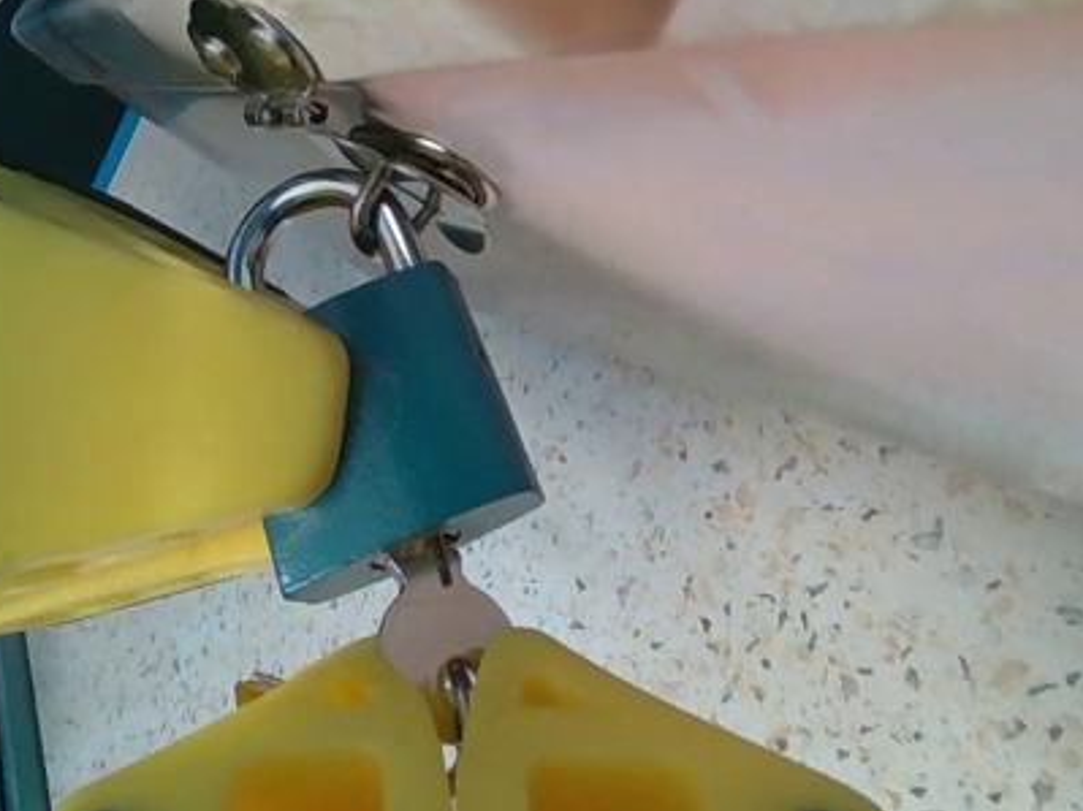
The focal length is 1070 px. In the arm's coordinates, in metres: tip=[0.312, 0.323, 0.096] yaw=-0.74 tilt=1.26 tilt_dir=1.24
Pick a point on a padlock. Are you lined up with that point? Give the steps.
Padlock: at (432, 459)
Going straight down, the gripper lands at: (958, 796)
Gap right in the image ≈ 0.009 m (measured in the arm's xy plane; from this camera angle, the point appears left of the landing spot)
Gap up in the image ≈ 0.016 m
Image right, in the arm's axes = (cos(yaw), sin(yaw)) = (cos(-0.74), sin(-0.74)) = (0.738, -0.674)
Image up, in the arm's axes = (-sin(yaw), cos(yaw)) = (0.674, 0.738)
Move = gap right · image right + gap up · image up = 0.009 · (0.738, -0.674) + 0.016 · (0.674, 0.738) = (0.017, 0.006) m
Target = tip + move = (0.312, 0.323) + (0.017, 0.006) = (0.329, 0.329) m
Length of the move = √(0.017² + 0.006²) = 0.018 m
Lined up (within 0.02 m)? 0.018 < 0.02, so yes
